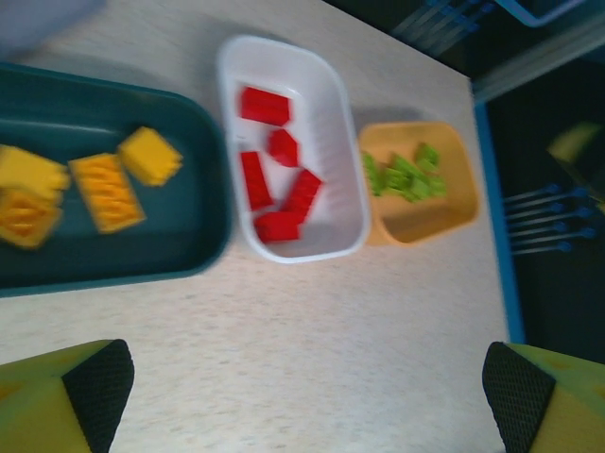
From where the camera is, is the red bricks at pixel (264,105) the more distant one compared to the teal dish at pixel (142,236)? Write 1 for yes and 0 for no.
1
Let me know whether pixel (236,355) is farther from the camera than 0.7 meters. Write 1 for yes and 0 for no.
0
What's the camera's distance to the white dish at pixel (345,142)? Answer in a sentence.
The camera depth at the white dish at pixel (345,142) is 0.446 meters.
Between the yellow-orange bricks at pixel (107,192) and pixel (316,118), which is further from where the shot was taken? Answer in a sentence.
Depth comparison of pixel (316,118) and the yellow-orange bricks at pixel (107,192): the farther is pixel (316,118).
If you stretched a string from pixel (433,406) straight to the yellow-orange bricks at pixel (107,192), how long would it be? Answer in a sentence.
The 3D distance between pixel (433,406) and the yellow-orange bricks at pixel (107,192) comes to 0.499 meters.
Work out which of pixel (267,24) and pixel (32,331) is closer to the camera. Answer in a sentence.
Weighing pixel (267,24) against pixel (32,331) for camera distance, the nearer is pixel (32,331).
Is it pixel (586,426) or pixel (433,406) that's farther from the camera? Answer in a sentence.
Measured from the camera, the farther of pixel (586,426) and pixel (433,406) is pixel (433,406).
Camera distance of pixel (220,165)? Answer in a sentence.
The range from the camera to pixel (220,165) is 0.343 meters.
